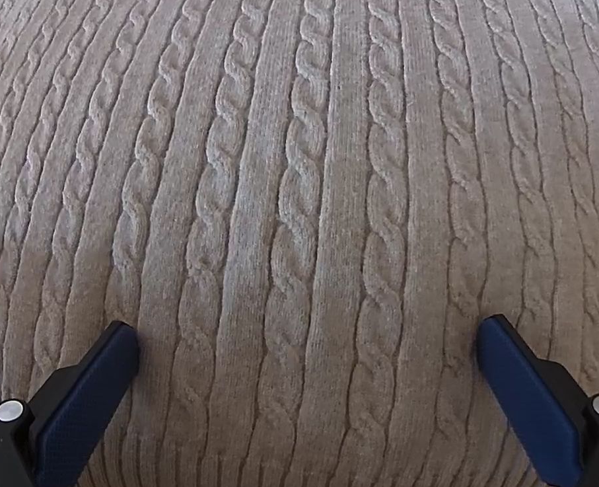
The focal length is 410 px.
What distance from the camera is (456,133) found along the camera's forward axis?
0.12 meters

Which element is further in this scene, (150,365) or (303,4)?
(303,4)

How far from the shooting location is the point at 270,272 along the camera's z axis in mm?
107

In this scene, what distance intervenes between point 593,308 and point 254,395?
101 millimetres

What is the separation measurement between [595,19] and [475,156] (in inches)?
4.81

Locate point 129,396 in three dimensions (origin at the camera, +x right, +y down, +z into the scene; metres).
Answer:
(-0.047, 0.043, 0.100)

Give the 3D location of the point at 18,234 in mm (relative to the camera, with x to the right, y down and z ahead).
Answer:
(-93, -1, 112)

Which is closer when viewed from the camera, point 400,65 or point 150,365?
point 150,365

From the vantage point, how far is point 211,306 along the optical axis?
106mm

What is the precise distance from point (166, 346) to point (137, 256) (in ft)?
0.09

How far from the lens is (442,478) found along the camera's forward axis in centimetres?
9.3

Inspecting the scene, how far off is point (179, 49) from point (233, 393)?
118 mm

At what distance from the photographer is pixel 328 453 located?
0.315ft

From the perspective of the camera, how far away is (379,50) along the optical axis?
13.0cm

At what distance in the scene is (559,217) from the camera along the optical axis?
10.7 centimetres

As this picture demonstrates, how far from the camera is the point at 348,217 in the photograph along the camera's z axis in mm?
110

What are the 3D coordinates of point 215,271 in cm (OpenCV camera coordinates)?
(-2.3, 0.8, 10.8)

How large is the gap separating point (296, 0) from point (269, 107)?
56 mm

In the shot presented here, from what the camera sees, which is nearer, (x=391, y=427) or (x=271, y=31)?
(x=391, y=427)

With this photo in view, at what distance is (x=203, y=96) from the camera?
125 millimetres

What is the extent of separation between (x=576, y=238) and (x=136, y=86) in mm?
155
